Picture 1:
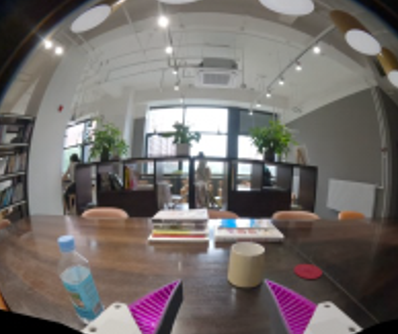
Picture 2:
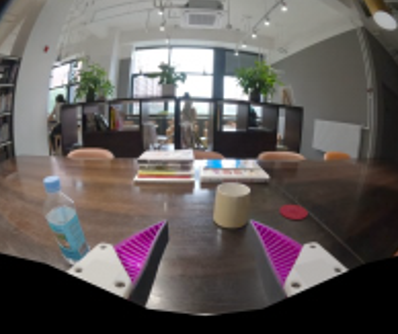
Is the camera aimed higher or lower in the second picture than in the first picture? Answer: lower
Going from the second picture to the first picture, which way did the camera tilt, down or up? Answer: up
